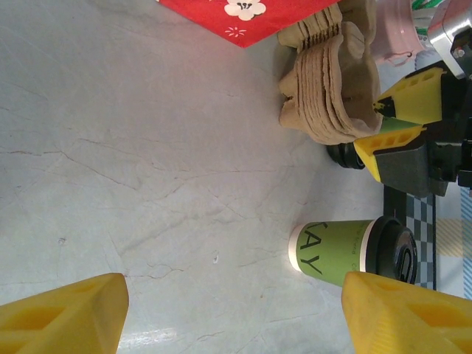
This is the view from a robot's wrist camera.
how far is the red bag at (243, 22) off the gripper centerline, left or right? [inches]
right by 0.4in
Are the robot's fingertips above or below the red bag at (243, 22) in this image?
below
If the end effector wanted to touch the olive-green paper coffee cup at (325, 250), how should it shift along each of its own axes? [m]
right by 0.101m / down by 0.134m / forward by 0.177m
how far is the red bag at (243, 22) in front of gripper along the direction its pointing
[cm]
24.1cm
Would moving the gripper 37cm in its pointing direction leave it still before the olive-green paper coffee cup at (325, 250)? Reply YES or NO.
NO
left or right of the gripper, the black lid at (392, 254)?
right
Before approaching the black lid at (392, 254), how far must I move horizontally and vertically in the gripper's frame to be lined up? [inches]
right by 5.9in / down by 4.3in
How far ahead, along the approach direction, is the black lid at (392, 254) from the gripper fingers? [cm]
14.0cm
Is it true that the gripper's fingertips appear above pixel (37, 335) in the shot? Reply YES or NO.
YES
